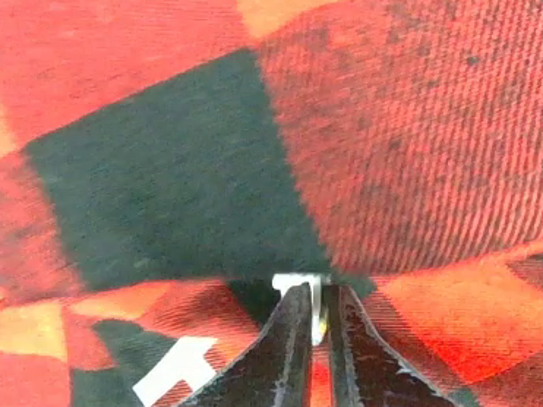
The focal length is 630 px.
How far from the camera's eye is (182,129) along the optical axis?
0.08 metres

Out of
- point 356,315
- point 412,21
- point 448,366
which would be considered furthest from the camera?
point 448,366

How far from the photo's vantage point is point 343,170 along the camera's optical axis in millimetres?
77

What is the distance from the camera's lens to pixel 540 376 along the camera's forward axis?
0.532ft

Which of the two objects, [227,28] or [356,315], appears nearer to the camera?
[227,28]

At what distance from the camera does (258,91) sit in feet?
0.26

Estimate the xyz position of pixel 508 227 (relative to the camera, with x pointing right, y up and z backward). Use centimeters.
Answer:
(2.8, -0.3, -7.3)

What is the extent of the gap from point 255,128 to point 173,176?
0.043 ft

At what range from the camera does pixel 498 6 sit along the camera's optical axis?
0.07 m

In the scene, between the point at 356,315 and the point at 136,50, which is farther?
the point at 356,315

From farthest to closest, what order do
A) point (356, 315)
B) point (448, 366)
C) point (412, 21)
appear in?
point (448, 366) > point (356, 315) > point (412, 21)

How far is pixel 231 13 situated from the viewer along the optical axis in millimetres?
80

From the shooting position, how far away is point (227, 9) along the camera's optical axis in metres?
0.08

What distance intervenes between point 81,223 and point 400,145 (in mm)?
46

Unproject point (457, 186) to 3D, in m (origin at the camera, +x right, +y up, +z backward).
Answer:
(0.022, 0.002, -0.074)

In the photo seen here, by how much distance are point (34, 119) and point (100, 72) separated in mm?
13

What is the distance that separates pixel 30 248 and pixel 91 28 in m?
0.03

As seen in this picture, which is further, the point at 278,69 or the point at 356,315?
the point at 356,315

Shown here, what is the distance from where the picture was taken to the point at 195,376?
0.639 ft

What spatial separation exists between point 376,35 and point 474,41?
0.01 metres

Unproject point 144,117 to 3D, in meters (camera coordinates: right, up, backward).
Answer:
(-0.016, 0.011, -0.085)

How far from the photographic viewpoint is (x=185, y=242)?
0.284ft
